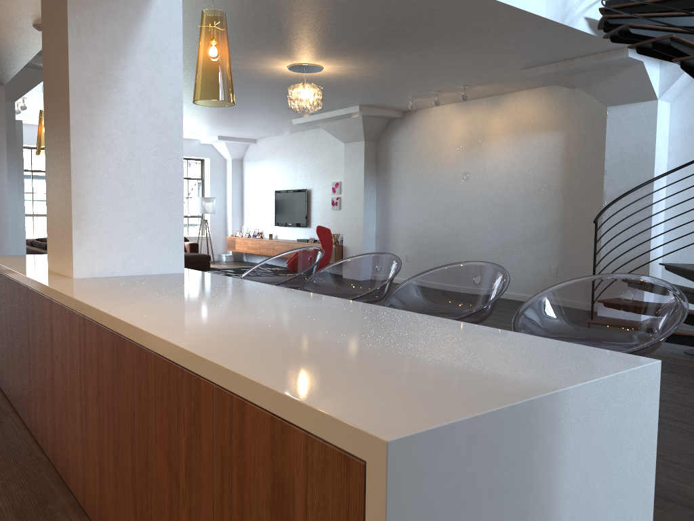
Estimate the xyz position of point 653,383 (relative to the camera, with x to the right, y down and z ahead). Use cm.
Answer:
(74, 30, 146)

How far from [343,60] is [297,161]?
627cm

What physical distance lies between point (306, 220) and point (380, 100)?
4092 mm

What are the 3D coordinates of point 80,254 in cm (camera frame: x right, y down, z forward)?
(-138, -3, 312)

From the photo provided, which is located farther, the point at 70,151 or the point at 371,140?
the point at 371,140

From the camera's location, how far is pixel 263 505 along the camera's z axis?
4.09 feet

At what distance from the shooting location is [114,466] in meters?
2.06

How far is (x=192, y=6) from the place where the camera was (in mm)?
5217

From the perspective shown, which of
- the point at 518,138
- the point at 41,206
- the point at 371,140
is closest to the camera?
the point at 518,138

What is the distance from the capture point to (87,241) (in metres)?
3.13

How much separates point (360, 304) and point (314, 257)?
48.0 inches

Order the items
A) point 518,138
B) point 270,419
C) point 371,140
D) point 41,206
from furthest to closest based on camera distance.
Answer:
point 41,206 → point 371,140 → point 518,138 → point 270,419

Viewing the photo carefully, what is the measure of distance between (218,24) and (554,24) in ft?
14.5

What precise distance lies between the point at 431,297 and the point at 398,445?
1704mm

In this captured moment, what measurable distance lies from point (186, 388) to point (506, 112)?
811 cm

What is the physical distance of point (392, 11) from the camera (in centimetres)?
527

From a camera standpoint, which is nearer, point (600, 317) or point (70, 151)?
point (600, 317)

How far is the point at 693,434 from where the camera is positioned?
3.38 m

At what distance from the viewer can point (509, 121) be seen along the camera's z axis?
344 inches

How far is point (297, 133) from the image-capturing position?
13105 millimetres

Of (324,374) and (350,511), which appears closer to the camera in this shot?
(350,511)

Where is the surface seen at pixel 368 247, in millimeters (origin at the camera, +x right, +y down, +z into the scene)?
(394, -244, 11092)

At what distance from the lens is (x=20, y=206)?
8124 millimetres
